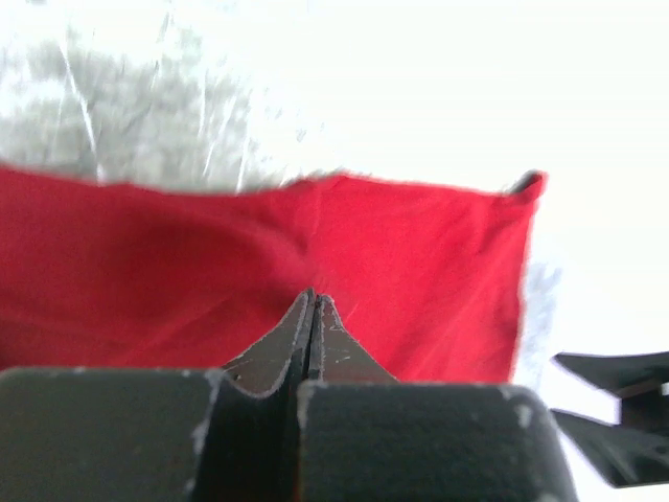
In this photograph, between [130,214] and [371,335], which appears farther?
[371,335]

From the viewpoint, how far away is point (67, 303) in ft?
0.518

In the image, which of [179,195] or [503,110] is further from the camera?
[503,110]

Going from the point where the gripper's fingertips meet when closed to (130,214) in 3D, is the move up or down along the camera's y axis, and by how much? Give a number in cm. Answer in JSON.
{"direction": "up", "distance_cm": 3.4}

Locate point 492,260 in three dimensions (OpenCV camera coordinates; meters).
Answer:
(0.152, 0.007, 0.387)

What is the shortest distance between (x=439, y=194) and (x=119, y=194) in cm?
24.0

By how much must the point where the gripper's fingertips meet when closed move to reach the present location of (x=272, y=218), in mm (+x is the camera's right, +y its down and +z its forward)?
(-26, -37, 68)

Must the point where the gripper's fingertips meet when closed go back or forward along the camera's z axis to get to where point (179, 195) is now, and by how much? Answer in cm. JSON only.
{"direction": "forward", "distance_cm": 3.4}

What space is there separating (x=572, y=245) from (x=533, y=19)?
0.375 m

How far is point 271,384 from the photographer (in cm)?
7.1

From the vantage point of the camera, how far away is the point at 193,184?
189 millimetres

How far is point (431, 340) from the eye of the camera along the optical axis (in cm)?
34.8

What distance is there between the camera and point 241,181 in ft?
0.675

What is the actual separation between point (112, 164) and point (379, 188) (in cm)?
16.6

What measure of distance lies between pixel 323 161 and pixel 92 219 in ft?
0.420

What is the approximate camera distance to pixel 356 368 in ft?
0.270

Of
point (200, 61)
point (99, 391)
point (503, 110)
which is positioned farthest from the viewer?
point (503, 110)

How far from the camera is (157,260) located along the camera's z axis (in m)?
0.180

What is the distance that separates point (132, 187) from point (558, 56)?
0.477m

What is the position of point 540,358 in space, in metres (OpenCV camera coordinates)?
(0.335, 0.168, 0.654)

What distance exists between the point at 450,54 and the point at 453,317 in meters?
0.212

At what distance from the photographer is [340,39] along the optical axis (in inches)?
9.03

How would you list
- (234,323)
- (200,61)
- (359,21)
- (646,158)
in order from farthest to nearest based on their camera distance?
1. (646,158)
2. (359,21)
3. (234,323)
4. (200,61)

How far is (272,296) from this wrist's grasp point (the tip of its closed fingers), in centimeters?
7.8

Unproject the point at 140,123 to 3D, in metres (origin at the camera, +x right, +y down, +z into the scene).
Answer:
(-0.079, -0.053, 0.167)

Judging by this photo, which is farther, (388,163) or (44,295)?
(388,163)

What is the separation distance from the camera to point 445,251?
34.9 cm
